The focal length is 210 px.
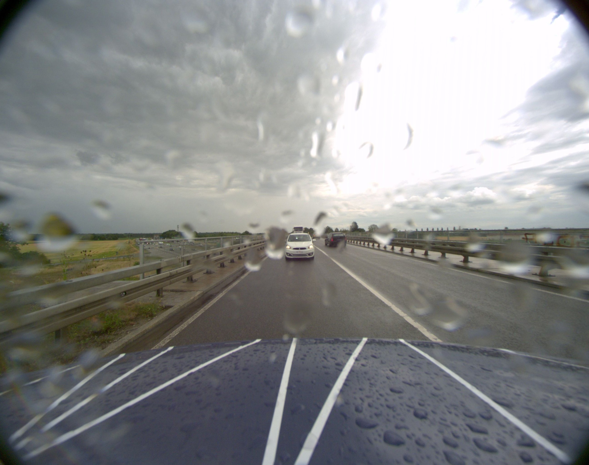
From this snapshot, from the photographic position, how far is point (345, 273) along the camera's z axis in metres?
8.06

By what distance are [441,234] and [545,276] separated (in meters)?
9.45

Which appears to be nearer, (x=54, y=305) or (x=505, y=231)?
(x=54, y=305)

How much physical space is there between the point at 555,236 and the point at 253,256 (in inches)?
554

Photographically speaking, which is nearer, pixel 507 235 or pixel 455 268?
pixel 455 268

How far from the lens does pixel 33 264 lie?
63370 millimetres

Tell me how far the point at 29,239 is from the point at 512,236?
105291 mm

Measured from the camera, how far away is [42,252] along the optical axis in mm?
67547

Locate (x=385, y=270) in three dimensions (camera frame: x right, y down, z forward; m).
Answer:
(3.65, 1.45, 8.36)

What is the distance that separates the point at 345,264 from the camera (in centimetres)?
1008

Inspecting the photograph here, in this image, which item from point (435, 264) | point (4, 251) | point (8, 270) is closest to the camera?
point (435, 264)

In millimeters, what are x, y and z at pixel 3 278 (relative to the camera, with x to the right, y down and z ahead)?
(-62509, 9335, 44306)

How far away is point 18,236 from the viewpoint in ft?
204

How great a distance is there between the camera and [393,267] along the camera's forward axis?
8996 mm

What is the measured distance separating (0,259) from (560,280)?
105397 millimetres

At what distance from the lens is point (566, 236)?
307 inches

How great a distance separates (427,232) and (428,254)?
575 cm

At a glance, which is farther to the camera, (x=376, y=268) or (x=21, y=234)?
(x=21, y=234)

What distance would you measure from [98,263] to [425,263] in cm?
9386

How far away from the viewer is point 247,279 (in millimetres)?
7598

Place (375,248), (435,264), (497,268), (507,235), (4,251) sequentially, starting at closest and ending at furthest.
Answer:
(497,268) → (435,264) → (507,235) → (375,248) → (4,251)

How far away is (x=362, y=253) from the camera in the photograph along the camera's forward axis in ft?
47.0

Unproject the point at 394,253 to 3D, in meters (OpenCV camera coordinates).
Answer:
(6.54, 1.21, 13.64)
